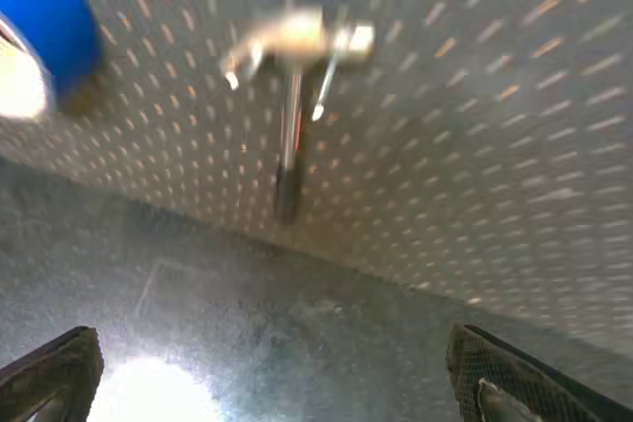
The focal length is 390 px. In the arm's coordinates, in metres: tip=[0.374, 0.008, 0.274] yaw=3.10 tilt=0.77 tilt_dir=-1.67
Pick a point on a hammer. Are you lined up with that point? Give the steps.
Hammer: at (294, 82)
Spot straight below the gripper: (259, 325)
Error right in the picture ~ 0.011 m
Error up in the picture ~ 0.126 m
Picture right, in the arm's axes = (cos(yaw), sin(yaw)) = (cos(3.10), sin(3.10)) = (-0.999, 0.042)
Picture up, in the arm's axes = (-sin(yaw), cos(yaw)) = (-0.042, -0.999)
Move = error right * picture right + error up * picture up = 0.011 * (-0.999, 0.042) + 0.126 * (-0.042, -0.999) = (-0.016, -0.125) m
New position = tip + move = (0.374, 0.008) + (-0.016, -0.125) = (0.358, -0.117) m
Length of the move = sqrt((-0.016)**2 + (-0.125)**2) = 0.126 m
Lined up (within 0.02 m)? 0.126 >= 0.02, so no
